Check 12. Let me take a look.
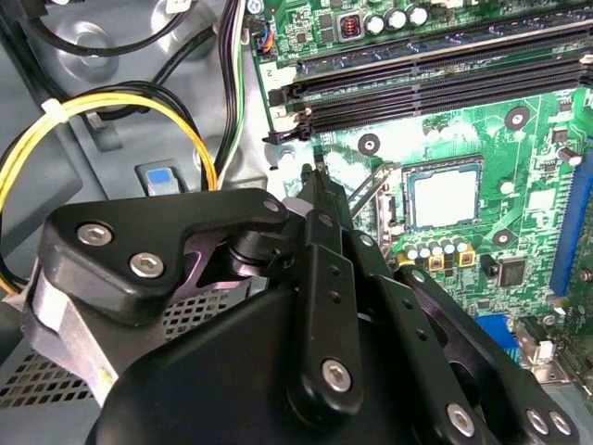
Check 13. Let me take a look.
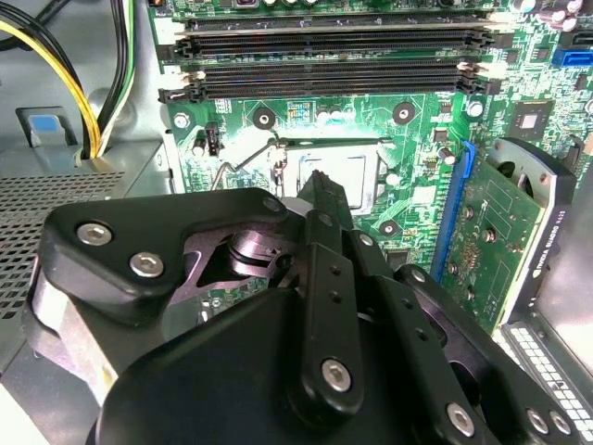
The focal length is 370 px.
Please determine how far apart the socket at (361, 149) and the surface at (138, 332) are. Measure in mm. 160mm or so.
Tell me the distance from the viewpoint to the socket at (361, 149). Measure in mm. Maybe 202mm.
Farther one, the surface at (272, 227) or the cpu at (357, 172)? the cpu at (357, 172)
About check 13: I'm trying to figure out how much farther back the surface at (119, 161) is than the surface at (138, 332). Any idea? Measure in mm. Around 114mm, I think.
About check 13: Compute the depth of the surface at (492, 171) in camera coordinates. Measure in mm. The surface at (492, 171) sits about 181mm away.
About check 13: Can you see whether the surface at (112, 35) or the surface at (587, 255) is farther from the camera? The surface at (587, 255), by depth.
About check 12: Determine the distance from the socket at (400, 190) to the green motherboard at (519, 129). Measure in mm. I'd say 67mm.
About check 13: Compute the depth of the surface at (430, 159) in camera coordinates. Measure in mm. Estimated at 213mm.
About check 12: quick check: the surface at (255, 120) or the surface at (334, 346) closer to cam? The surface at (334, 346) is in front.
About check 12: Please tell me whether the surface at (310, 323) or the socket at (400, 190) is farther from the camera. The socket at (400, 190) is deeper.
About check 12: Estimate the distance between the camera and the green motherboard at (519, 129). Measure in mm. Depth: 187mm.
